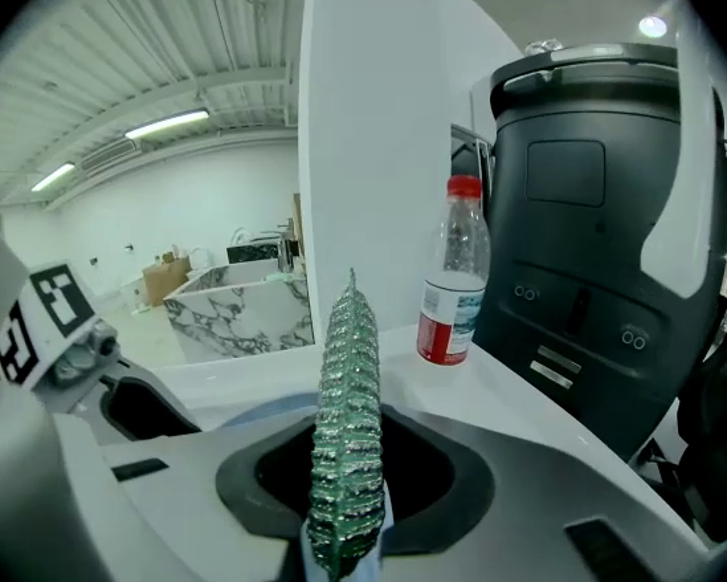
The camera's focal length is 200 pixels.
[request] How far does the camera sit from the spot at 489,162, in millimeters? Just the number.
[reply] 686
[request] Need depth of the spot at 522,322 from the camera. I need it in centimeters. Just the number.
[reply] 38
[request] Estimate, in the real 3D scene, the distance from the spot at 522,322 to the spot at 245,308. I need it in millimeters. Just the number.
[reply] 737
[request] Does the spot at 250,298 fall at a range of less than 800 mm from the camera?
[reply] yep
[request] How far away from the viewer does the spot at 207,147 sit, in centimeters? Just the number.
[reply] 253
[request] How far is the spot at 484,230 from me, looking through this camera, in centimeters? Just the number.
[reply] 17
